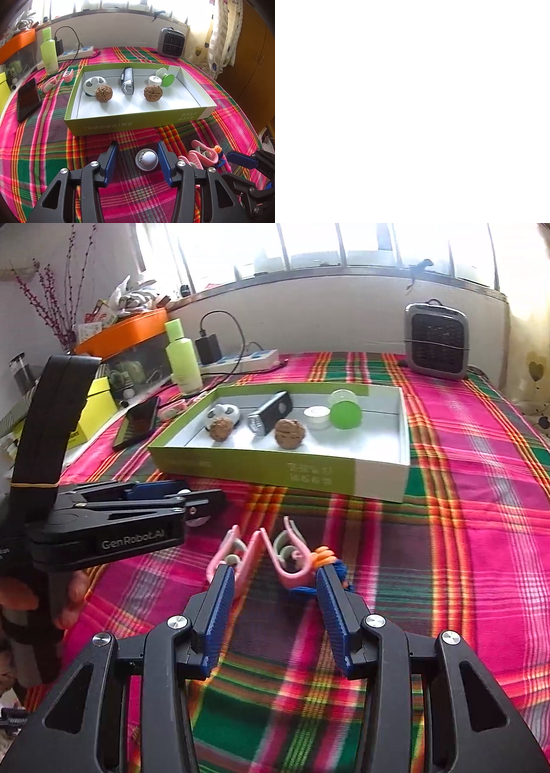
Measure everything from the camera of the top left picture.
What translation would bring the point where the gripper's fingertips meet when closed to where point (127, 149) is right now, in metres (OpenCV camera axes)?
(-0.012, 0.006, -0.004)

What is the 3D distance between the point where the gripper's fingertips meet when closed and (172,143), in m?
0.051

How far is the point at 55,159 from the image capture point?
9.9 cm

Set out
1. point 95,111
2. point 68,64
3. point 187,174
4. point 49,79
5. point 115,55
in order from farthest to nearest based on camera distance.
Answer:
point 115,55 → point 68,64 → point 49,79 → point 95,111 → point 187,174

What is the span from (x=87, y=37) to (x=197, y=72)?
21.83 inches

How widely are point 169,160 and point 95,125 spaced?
0.287ft

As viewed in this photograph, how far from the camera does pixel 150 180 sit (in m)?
0.105

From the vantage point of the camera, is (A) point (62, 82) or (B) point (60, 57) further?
(B) point (60, 57)

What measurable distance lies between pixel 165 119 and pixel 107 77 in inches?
6.32

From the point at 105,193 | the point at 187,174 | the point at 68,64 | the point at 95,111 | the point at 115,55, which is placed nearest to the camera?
the point at 187,174

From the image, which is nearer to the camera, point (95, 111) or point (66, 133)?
point (66, 133)

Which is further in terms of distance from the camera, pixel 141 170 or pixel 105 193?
pixel 141 170

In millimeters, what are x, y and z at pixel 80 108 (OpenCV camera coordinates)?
(-94, -14, 155)

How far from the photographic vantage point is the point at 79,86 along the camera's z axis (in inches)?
6.37

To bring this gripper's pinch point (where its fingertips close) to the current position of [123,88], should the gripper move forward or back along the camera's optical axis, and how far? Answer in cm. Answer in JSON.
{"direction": "forward", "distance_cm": 4.7}

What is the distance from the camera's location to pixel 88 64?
0.853 feet

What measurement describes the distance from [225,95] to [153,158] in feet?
1.197

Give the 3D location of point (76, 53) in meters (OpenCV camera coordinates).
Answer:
(-0.211, -0.219, 0.276)

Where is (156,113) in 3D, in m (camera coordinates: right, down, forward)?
(0.022, -0.004, 0.126)

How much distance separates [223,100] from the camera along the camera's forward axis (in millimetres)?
243

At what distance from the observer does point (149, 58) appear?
0.346 meters

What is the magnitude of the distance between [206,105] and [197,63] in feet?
2.044

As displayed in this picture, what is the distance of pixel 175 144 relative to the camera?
0.457 feet

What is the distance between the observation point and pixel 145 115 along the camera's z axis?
124mm

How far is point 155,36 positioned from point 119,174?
0.686m

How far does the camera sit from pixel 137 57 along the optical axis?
33.7 centimetres

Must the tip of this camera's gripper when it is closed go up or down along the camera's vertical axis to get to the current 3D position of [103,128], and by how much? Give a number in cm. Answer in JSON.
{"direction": "up", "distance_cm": 2.0}
